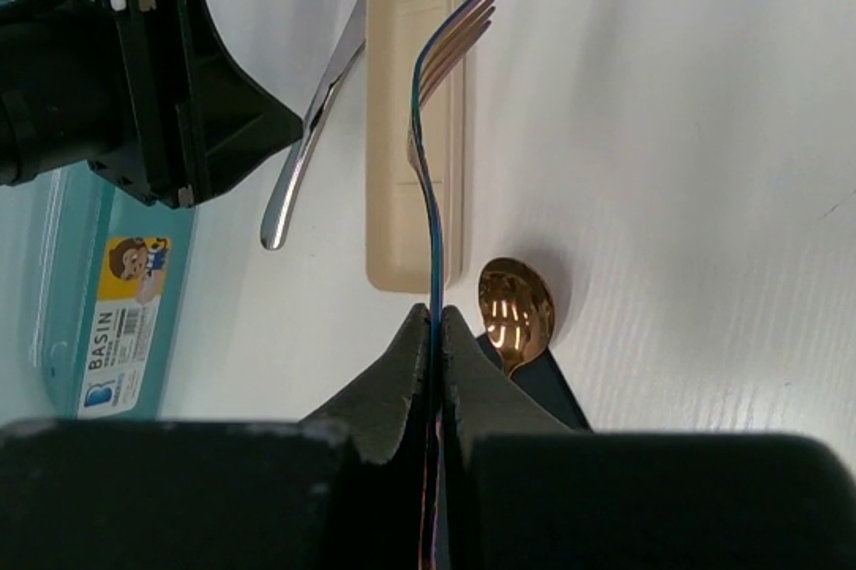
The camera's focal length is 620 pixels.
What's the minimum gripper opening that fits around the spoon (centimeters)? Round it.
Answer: approximately 3 cm
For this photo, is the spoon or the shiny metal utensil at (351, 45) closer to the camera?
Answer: the spoon
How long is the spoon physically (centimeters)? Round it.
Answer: approximately 5 cm
